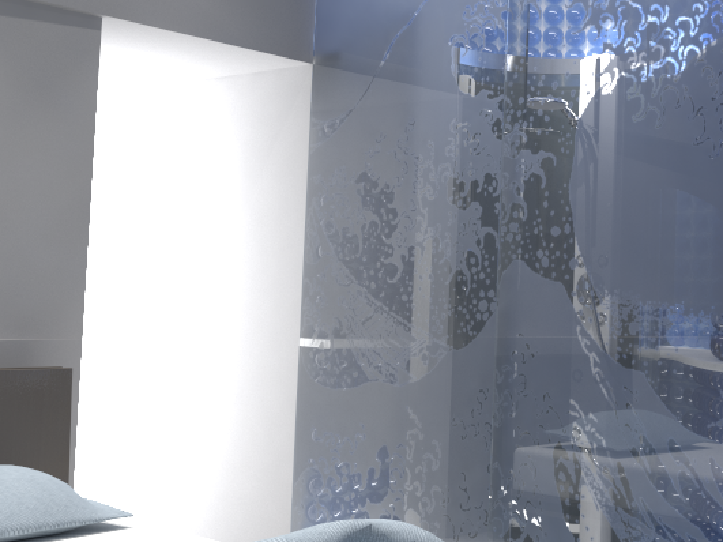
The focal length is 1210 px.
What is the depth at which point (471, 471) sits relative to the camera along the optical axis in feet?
13.7

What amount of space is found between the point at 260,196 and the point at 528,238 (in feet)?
4.84

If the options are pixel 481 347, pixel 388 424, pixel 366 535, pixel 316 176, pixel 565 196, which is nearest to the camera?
pixel 366 535

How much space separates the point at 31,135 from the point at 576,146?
1.78 metres

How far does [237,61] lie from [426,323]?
1397mm

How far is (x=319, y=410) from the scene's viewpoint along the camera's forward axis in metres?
4.73

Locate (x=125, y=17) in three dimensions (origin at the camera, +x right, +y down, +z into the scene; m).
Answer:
(-0.81, -0.88, 4.24)

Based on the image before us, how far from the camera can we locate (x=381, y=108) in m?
4.55

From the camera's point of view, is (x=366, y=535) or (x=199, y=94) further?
(x=199, y=94)

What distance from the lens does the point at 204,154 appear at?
5.36 meters

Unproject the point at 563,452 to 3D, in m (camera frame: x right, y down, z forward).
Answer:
(0.65, 0.58, 3.86)

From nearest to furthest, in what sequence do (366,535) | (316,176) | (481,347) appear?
(366,535), (481,347), (316,176)

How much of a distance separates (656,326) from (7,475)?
189 centimetres

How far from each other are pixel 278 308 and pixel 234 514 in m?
0.88

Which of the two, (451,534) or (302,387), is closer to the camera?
(451,534)

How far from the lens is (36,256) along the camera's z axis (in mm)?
4068

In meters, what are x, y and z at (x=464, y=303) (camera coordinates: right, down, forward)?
(0.36, 0.11, 4.21)

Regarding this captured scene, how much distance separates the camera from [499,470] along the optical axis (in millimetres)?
4045

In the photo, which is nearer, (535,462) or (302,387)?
(535,462)

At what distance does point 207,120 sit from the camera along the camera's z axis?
17.6ft

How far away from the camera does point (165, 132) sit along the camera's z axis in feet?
18.3

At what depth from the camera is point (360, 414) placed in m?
4.57

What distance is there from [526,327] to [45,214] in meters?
1.63
